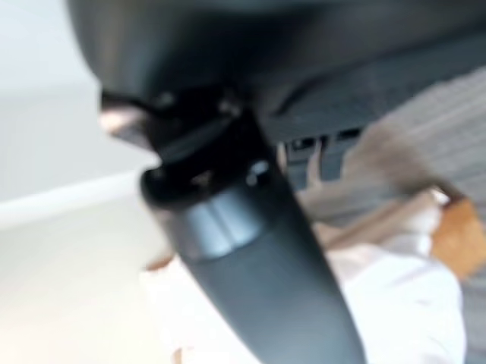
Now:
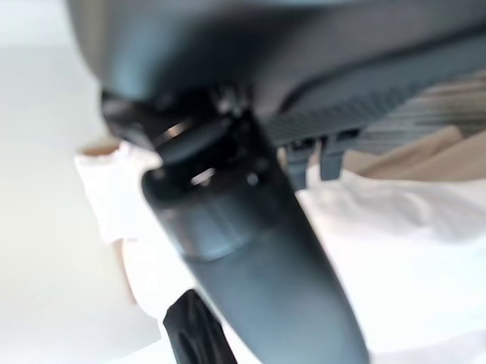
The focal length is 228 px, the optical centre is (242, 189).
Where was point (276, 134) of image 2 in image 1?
on the gripper
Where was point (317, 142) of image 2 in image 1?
on the gripper
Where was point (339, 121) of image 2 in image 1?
on the gripper
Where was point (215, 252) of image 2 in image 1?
moved
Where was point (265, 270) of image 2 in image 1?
moved
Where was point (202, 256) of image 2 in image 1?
on the gripper
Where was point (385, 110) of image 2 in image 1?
on the gripper
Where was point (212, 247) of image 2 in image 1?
moved
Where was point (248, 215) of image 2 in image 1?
moved
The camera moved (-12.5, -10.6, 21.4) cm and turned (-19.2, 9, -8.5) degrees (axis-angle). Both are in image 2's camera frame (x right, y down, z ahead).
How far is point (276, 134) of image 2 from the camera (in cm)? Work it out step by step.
Match in image 1: it moves with the camera, so can't triangulate
Depth ≈ 8.0 cm
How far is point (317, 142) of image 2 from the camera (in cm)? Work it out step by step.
Match in image 1: it moves with the camera, so can't triangulate
Depth ≈ 11.9 cm
